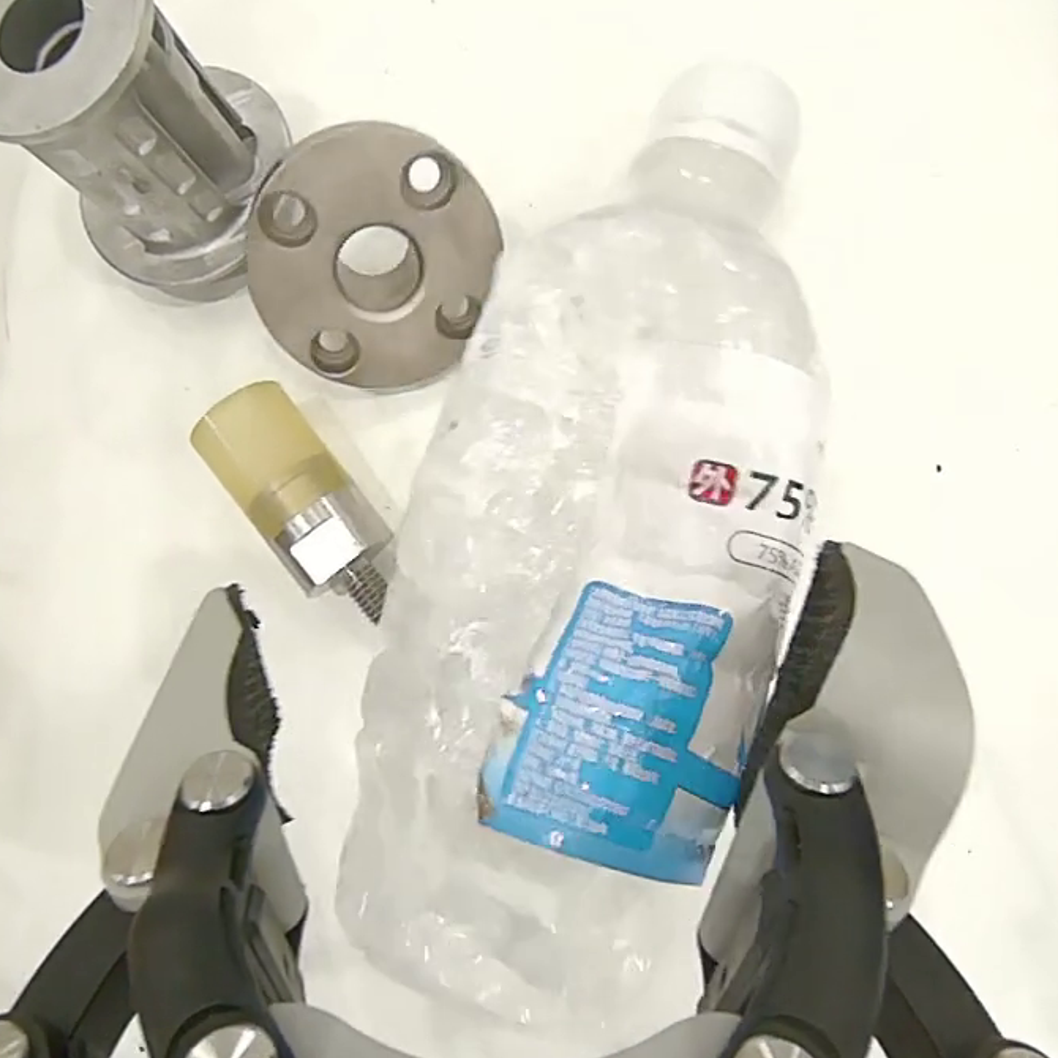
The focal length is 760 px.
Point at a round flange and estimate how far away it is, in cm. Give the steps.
Position in the image: (390, 316)
Endpoints: (332, 377), (407, 128)
Span in the image = √((407 − 332)² + (377 − 128)²) = 260 px
Real span ≈ 5.7 cm
Depth = focal length × real span / span in the image = 760 × 5.7 / 260 = 16.7 cm
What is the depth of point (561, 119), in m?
0.191
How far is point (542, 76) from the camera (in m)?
0.193
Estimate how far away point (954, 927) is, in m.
0.168
